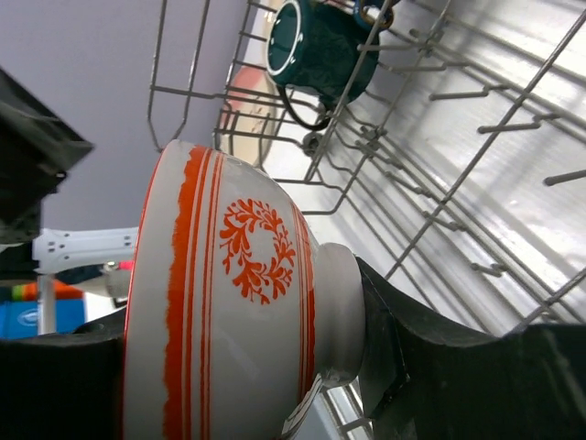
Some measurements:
[INFO] Euclidean distance the teal-blue mug located at (x=320, y=41) to pixel (x=539, y=60): 7 in
[INFO] dist the bowl located at (x=233, y=312) to pixel (x=541, y=159): 11 in
[INFO] range pixel (x=214, y=194) to pixel (x=427, y=23): 14 in
[INFO] pixel (x=214, y=194) depth (from camera): 3 in
[INFO] the bowl located at (x=233, y=312) distance to camera: 3 in
[INFO] pixel (x=177, y=349) camera depth: 3 in
